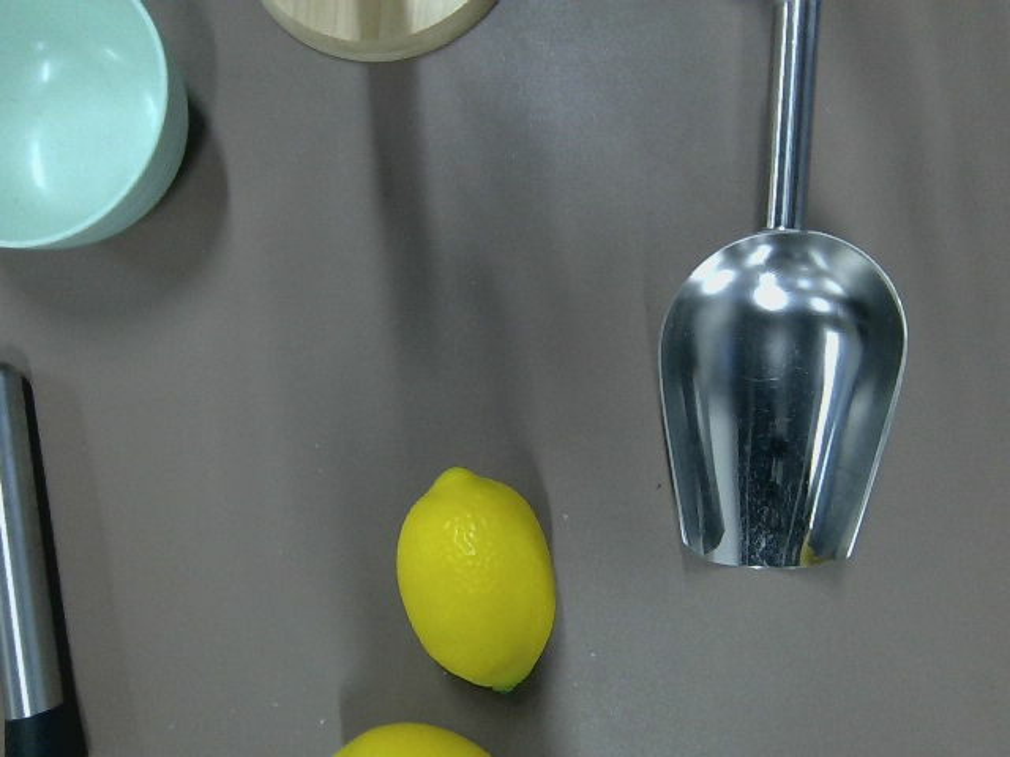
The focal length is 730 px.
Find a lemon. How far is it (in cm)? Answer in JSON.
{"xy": [475, 576], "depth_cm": 28.6}
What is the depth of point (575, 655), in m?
0.34
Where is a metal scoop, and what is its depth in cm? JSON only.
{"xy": [786, 409], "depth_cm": 30.6}
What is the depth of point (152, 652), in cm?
36.6
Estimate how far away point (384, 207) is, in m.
0.36
